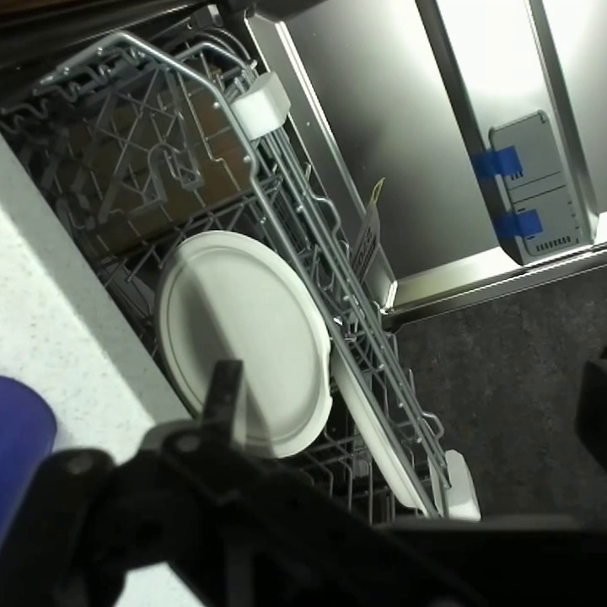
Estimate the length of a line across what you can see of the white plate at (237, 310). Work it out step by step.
Real size ≈ 17.5 cm
Edges: (195, 236), (295, 452)
Size in the image = √((295 - 195)² + (452 - 236)²) = 238 px
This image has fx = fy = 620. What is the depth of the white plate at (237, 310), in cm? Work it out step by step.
Depth = focal length · real size / size in the image = 620 · 17.5 / 238 = 45.6 cm
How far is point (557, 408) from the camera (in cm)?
127.5
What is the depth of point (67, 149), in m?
0.417
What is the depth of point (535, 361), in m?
1.229
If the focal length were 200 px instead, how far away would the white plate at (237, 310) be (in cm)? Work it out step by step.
Depth = focal length · real size / size in the image = 200 · 17.5 / 238 = 14.7 cm
